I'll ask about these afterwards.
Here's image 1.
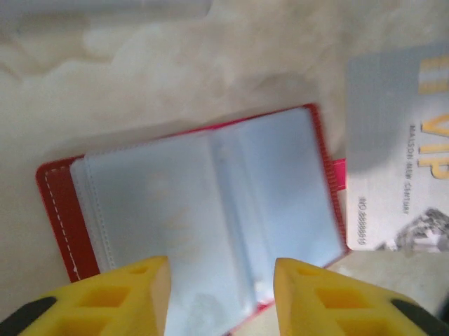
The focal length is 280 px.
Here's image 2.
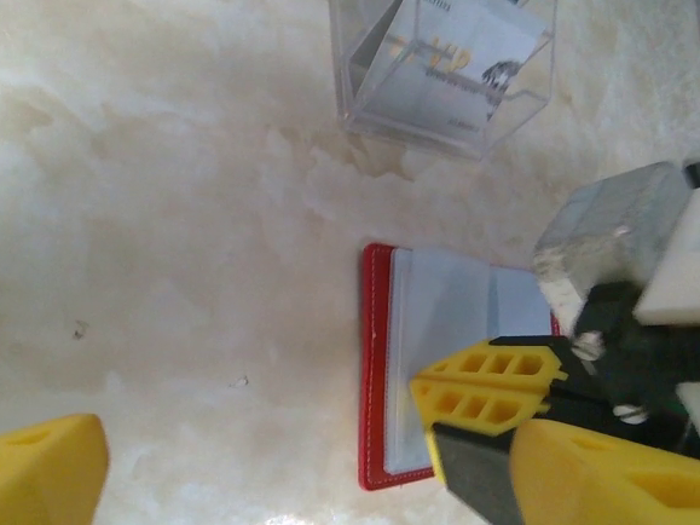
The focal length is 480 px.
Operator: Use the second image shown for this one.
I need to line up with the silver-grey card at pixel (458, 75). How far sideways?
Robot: Roughly 71mm to the right.
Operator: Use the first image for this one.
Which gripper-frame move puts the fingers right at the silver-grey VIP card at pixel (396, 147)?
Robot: 69mm to the right, 33mm up and 32mm forward, gripper frame.
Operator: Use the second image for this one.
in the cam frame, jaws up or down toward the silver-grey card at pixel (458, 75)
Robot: The answer is up.
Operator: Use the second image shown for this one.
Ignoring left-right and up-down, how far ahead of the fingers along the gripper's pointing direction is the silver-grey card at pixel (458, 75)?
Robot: Close to 173mm.
